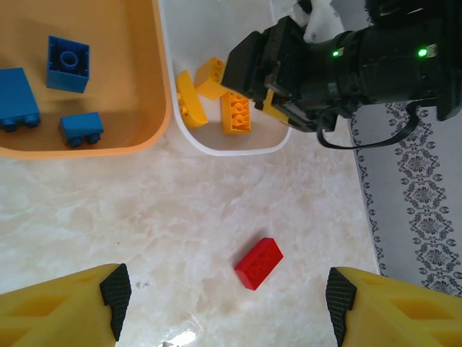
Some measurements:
> Going from the bottom of the image toward the top, which do you get to later: the red lego seen at (265, 256) or the blue brick seen at (68, 69)?
the blue brick
> If the blue brick seen at (68, 69) and the red lego seen at (265, 256) were slid sideways until both sat on one line of sight from the camera, which would block the view of the other, the blue brick seen at (68, 69) or the red lego seen at (265, 256)?
the blue brick
> If the camera's view of one object were obstructed by the other after lining them up, which would be doing the obstructing, the blue brick seen at (68, 69) or the red lego seen at (265, 256)?
the blue brick
> Once the picture is given a quarter turn to the left, is the red lego seen at (265, 256) positioned higher or lower than the blue brick seen at (68, 69)?
higher
> If the aim is to nudge the red lego seen at (265, 256) so it ends up further from the blue brick seen at (68, 69), should the gripper contact the red lego seen at (265, 256) on its left or right side from the camera's perspective?
left
> Cutting away the image from the top down, is the red lego seen at (265, 256) gone before the blue brick seen at (68, 69)?
no
